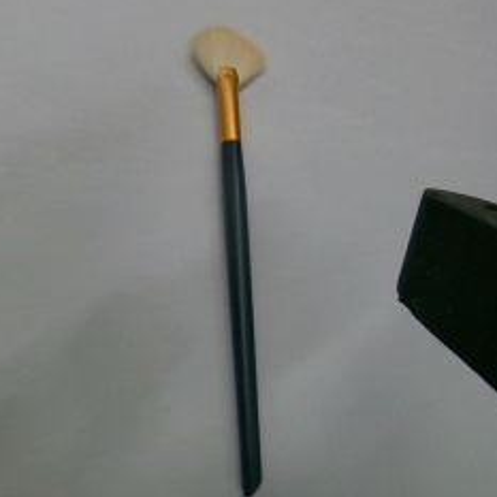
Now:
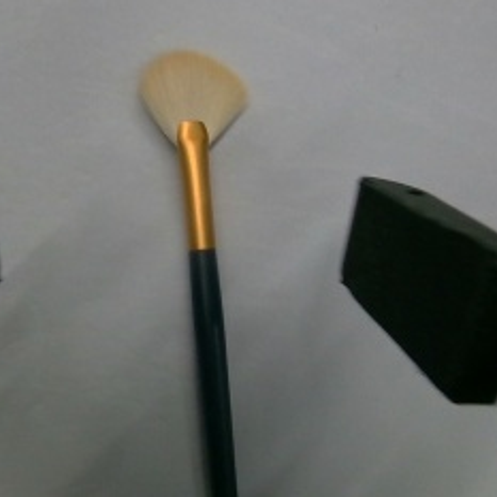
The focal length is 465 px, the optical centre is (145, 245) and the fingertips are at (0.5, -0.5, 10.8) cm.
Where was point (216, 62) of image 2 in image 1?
[246, 40]
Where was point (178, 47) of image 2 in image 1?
[220, 24]
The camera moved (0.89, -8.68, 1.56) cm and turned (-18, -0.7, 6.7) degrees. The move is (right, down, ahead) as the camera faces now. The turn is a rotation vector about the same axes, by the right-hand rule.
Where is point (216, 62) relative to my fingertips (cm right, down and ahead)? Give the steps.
Match in image 1: (246, 40)
Lens distortion: small
Corrected for the turn = (246, 40) rotated by (18, 0.7, -6.7) degrees = (236, -186)
Parallax in y = -186 - 62 = -248 px
Pixels from centre = -186 - 245 = -431 px
Depth = (focal length * move down - pixels from centre * move ahead) / parallax = (465 * (-8.68) - (-431) * 1.56) / (-248) = (-4036.2 - (-672.36)) / (-248) = -3363.84 / (-248) = 13.6 cm
Right of the camera = (x - centre x) * depth / focal length = (216 - 145) * 13.6 / 465 = 2.1 cm
Down from the camera = (y - centre y) * depth / focal length = (62 - 245) * 13.6 / 465 = -5.4 cm
From the fingertips = (right, down, depth) - fingertips = (2.1, -5.4, 13.6) - (0.5, -0.5, 10.8) = (1.6, -4.9, 2.8) cm
Between the fingers? no
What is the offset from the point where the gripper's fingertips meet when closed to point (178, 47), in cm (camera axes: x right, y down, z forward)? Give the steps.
Match in image 1: (220, 24)
Lens distortion: small
Corrected for the turn = (220, 24) rotated by (18, 0.7, -6.7) degrees = (202, -206)
Parallax in y = -206 - 47 = -253 px
Pixels from centre = -206 - 245 = -451 px
Depth = (focal length * move down - pixels from centre * move ahead) / parallax = (465 * (-8.68) - (-451) * 1.56) / (-253) = (-4036.2 - (-703.56)) / (-253) = -3332.64 / (-253) = 13.2 cm
Right of the camera = (x - centre x) * depth / focal length = (178 - 145) * 13.2 / 465 = 0.9 cm
Down from the camera = (y - centre y) * depth / focal length = (47 - 245) * 13.2 / 465 = -5.6 cm
From the fingertips = (right, down, depth) - fingertips = (0.9, -5.6, 13.2) - (0.5, -0.5, 10.8) = (0.4, -5.1, 2.4) cm
Between the fingers? no
